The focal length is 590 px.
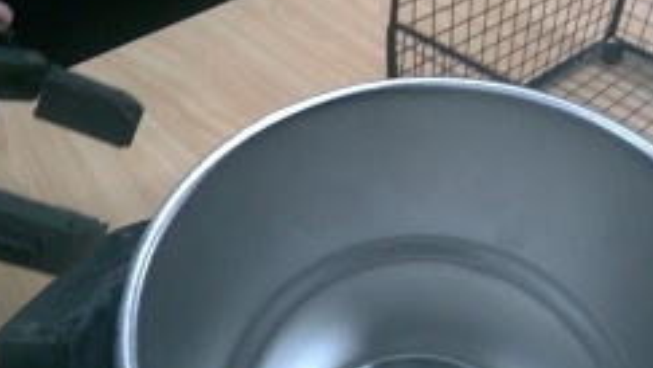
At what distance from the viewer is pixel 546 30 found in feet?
1.431

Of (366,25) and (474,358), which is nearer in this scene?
(474,358)

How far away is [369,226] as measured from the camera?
100 millimetres

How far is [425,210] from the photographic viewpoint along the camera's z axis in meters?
0.100

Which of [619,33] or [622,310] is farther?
[619,33]

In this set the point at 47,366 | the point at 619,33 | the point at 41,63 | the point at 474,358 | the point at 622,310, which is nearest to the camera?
the point at 47,366

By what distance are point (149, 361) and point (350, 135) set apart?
4.5 centimetres

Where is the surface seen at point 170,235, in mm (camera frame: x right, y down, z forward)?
(-20, 7, 77)

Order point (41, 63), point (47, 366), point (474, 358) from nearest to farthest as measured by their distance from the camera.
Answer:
point (47, 366) → point (474, 358) → point (41, 63)

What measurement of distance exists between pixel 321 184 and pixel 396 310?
3.2cm

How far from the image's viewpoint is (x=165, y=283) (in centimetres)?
7.6

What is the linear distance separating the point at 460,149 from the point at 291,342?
44mm

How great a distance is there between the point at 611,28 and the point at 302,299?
387 millimetres

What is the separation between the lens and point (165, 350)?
0.074 m

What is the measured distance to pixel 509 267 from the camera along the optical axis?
0.328 ft

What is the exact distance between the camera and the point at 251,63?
0.444 metres

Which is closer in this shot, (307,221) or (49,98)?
(307,221)

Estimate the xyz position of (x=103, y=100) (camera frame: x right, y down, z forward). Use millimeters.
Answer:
(-94, -35, 255)

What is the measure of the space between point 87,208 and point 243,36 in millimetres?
194

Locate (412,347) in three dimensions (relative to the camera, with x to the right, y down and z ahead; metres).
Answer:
(0.017, 0.033, 0.114)

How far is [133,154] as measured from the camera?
1.258ft

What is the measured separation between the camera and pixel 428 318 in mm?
111

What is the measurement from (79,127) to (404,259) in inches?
7.95
